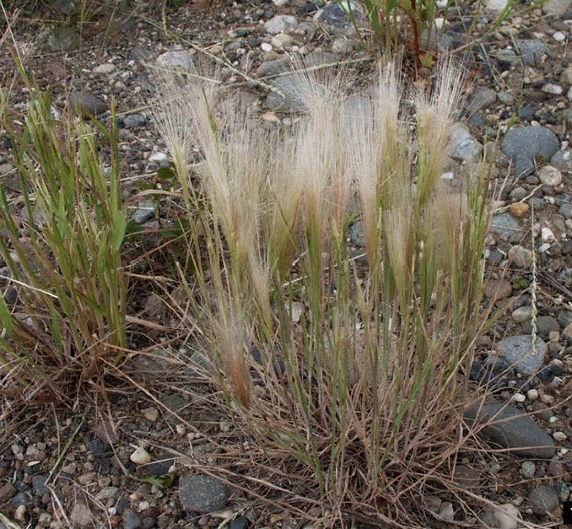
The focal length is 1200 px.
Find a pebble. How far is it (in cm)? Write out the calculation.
Position in the image: (203, 493)
Edge pixels: (178, 489), (229, 497)
Apparent size = √((229 − 178)² + (497 − 489)²) = 52 px
True size ≈ 4.6 cm
Distance from the camera = focal length × true size / apparent size = 1200 × 4.6 / 52 = 106.2 cm
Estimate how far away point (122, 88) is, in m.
1.605
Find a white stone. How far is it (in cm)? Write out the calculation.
Position in the image: (176, 60)
Edge pixels: (156, 60), (212, 52)
Apparent size = √((212 − 156)² + (60 − 52)²) = 57 px
True size ≈ 7.5 cm
Distance from the camera = focal length × true size / apparent size = 1200 × 7.5 / 57 = 157.9 cm
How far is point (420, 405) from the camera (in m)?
1.029
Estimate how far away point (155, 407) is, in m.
1.174
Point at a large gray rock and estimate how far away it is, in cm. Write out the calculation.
Position in the image: (510, 429)
Edge pixels: (468, 408), (555, 452)
Apparent size = √((555 − 468)² + (452 − 408)²) = 97 px
True size ≈ 9.0 cm
Distance from the camera = focal length × true size / apparent size = 1200 × 9.0 / 97 = 111.3 cm
